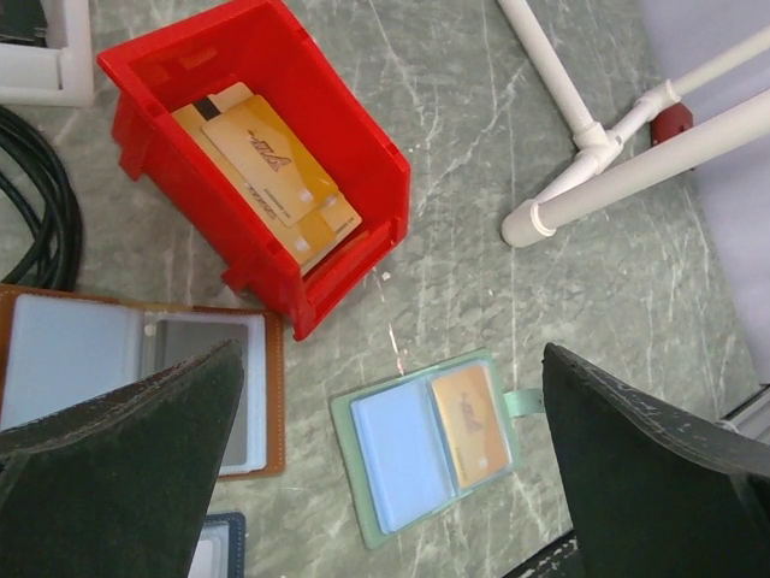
The card holder near (428, 444), relative to the gripper: left side or right side? -> right
Determine the left-right offset of the red bin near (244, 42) from the fingertips. Answer in mm. Digits only. Count left as positive. -> 103
